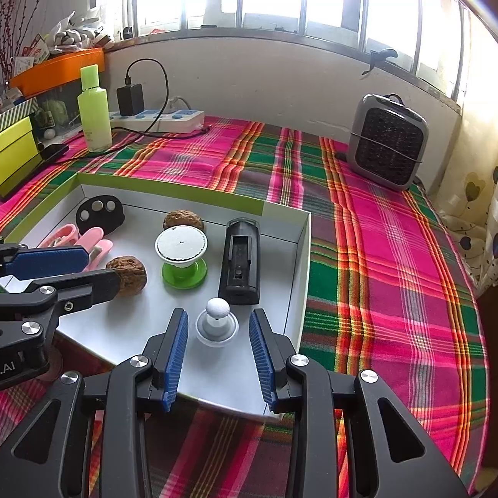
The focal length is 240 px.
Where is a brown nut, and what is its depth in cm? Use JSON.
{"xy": [129, 268], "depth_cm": 14.7}
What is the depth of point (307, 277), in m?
0.129
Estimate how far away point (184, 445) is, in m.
0.098
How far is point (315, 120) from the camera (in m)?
0.442
